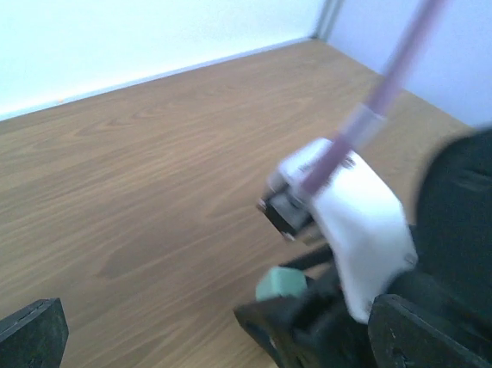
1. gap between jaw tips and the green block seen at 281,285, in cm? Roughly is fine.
14 centimetres
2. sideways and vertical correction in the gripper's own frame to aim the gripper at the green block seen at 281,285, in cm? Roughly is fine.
right: 4 centimetres and down: 8 centimetres
